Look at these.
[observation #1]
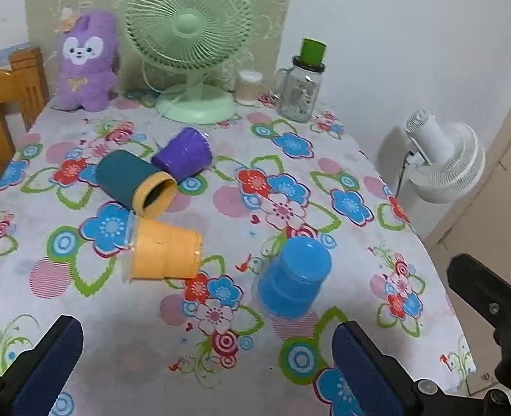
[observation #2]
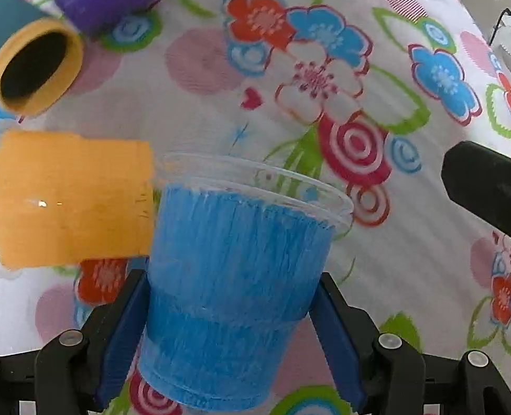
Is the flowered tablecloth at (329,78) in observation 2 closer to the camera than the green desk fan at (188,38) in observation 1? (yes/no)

Yes

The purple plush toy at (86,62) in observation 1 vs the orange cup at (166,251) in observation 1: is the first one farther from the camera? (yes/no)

Yes

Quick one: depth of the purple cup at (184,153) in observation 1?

Approx. 41.3 cm

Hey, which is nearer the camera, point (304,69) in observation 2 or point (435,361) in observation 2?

Point (435,361) in observation 2

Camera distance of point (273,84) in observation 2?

Approx. 20.3 cm

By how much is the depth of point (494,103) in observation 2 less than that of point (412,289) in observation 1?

15.9 cm

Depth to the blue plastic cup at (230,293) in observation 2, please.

Approx. 8.9 cm

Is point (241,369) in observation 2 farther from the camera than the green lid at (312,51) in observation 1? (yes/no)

No

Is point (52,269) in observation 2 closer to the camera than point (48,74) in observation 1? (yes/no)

Yes

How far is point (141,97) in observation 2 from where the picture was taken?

Approx. 18.7 cm

